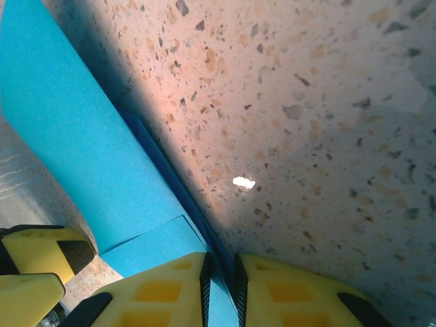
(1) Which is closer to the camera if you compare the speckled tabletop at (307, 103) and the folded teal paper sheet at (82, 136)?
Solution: speckled tabletop
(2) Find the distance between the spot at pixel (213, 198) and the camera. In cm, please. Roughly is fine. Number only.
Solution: 9
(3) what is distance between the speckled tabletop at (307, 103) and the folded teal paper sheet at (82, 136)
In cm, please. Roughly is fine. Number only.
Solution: 11
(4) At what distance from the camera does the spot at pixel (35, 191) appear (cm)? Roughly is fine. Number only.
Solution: 24
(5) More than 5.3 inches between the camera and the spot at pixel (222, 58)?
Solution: no
